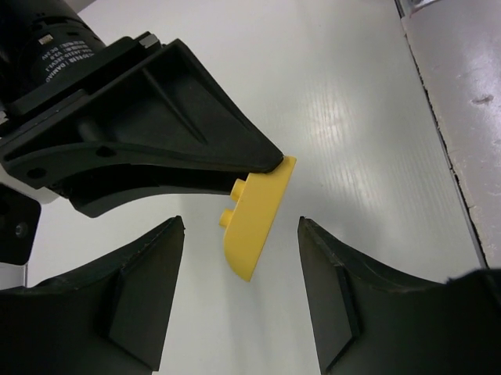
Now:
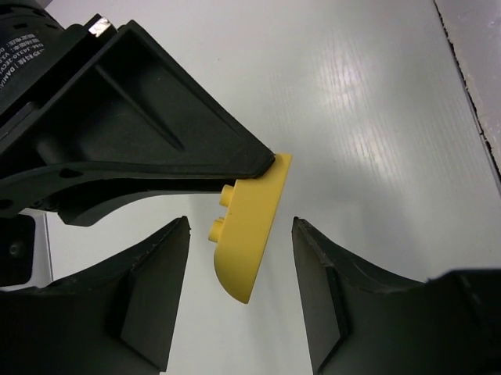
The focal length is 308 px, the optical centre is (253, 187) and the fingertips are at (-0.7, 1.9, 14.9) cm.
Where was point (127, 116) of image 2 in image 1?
[160, 112]
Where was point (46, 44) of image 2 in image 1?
[93, 50]
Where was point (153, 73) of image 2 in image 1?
[186, 82]
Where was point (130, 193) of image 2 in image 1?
[142, 187]
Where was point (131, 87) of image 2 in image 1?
[168, 89]
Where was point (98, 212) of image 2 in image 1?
[107, 203]
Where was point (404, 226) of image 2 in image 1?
[382, 247]
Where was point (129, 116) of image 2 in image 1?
[162, 112]
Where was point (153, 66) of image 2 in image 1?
[186, 77]
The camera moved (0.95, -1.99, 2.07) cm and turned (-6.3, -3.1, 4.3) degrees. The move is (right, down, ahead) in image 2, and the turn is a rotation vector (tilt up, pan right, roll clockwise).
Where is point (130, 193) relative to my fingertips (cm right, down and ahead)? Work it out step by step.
In image 1: (142, 187)
Lens distortion: small
Without the rotation = (142, 187) rotated by (6.3, 3.1, -4.3) degrees = (159, 161)
Shift in y = 161 - 193 = -32 px
Pixels from centre = 161 - 187 = -26 px
Depth = (focal length · move down - pixels from centre · move ahead) / shift = (308 · (-1.99) - (-26) · 2.07) / (-32) = (-612.92 - (-53.82)) / (-32) = -559.1 / (-32) = 17.5 cm
Right of the camera = (x - centre x) · depth / focal length = (130 - 253) · 17.5 / 308 = -7.0 cm
Down from the camera = (y - centre y) · depth / focal length = (193 - 187) · 17.5 / 308 = 0.3 cm
From the fingertips = (right, down, depth) - fingertips = (-7.0, 0.3, 17.5) - (-0.7, 1.9, 14.9) = (-6.3, -1.6, 2.6) cm
Is that point where the fingertips would close? no
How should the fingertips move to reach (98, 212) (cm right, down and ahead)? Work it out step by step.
In image 1: (107, 203)
Lens distortion: small
Without the rotation = (107, 203) rotated by (6.3, 3.1, -4.3) degrees = (127, 179)
Shift in y = 179 - 212 = -33 px
Pixels from centre = 179 - 187 = -8 px
Depth = (focal length · move down - pixels from centre · move ahead) / shift = (308 · (-1.99) - (-8) · 2.07) / (-33) = (-612.92 - (-16.56)) / (-33) = -596.36 / (-33) = 18.1 cm
Right of the camera = (x - centre x) · depth / focal length = (98 - 253) · 18.1 / 308 = -9.1 cm
Down from the camera = (y - centre y) · depth / focal length = (212 - 187) · 18.1 / 308 = 1.5 cm
From the fingertips = (right, down, depth) - fingertips = (-9.1, 1.5, 18.1) - (-0.7, 1.9, 14.9) = (-8.4, -0.4, 3.2) cm
Is that point where the fingertips would close? no
